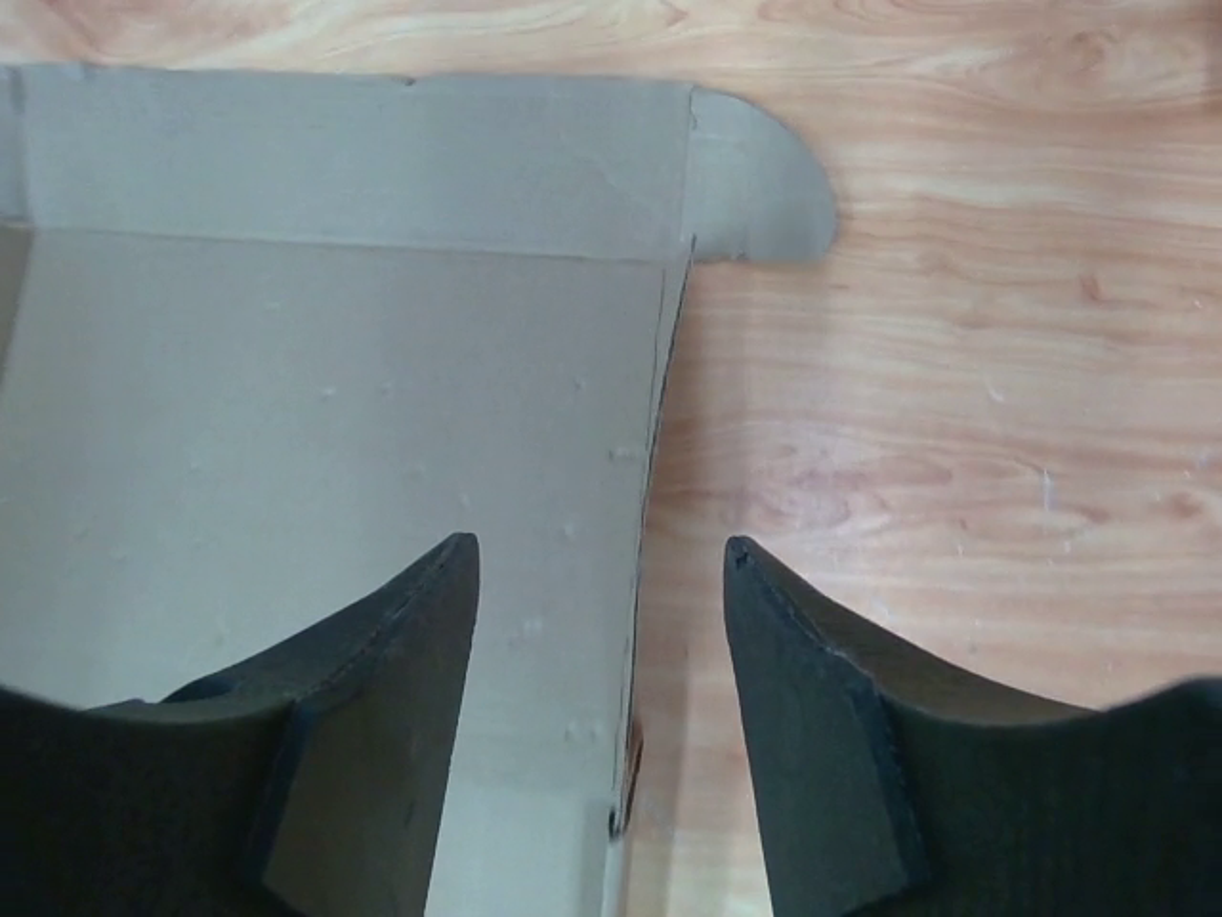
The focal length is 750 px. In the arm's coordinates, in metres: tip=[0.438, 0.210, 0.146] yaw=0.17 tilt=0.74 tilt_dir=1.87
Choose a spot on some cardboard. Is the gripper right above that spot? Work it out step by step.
Cardboard: at (340, 323)
Going straight down, the gripper lands at: (628, 460)
Error right in the picture ≈ -0.110 m
Error up in the picture ≈ 0.050 m
Picture right, in the arm's axes = (cos(yaw), sin(yaw)) = (cos(0.17), sin(0.17)) = (0.986, 0.169)
Picture up, in the arm's axes = (-sin(yaw), cos(yaw)) = (-0.169, 0.986)
Move = error right * picture right + error up * picture up = -0.110 * (0.986, 0.169) + 0.050 * (-0.169, 0.986) = (-0.117, 0.031) m
Goal = tip + move = (0.438, 0.210) + (-0.117, 0.031) = (0.321, 0.241) m
Length of the move = sqrt((-0.117)^2 + 0.031^2) = 0.121 m
Lined up (within 0.02 m)? 0.121 >= 0.02, so no
